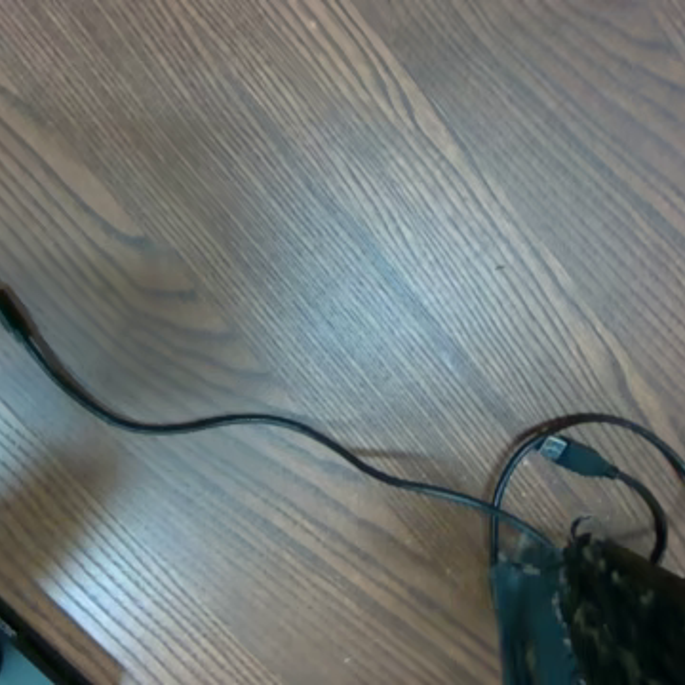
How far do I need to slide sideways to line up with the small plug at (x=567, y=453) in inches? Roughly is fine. 7 inches right
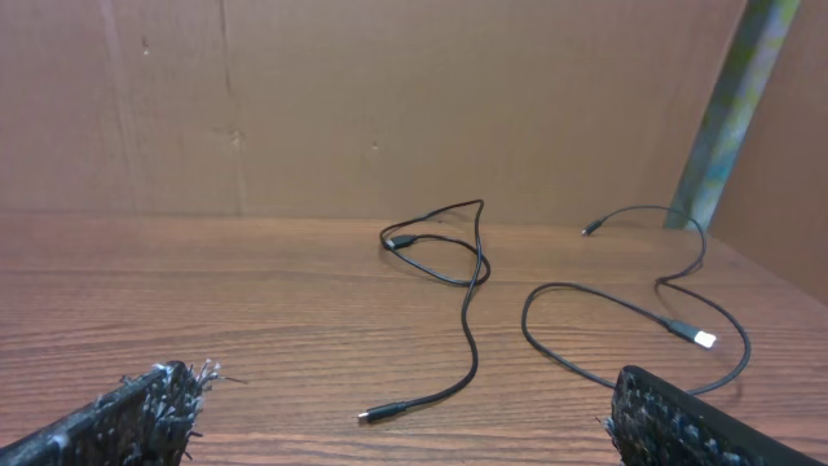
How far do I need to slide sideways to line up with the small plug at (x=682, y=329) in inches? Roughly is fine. 11 inches right
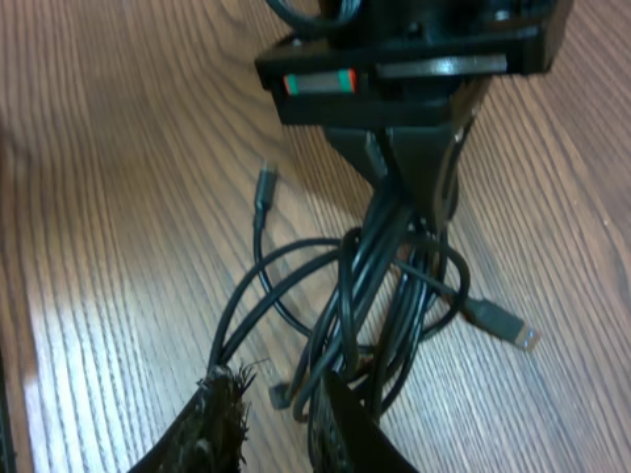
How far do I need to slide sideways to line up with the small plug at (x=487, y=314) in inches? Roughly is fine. 4 inches right
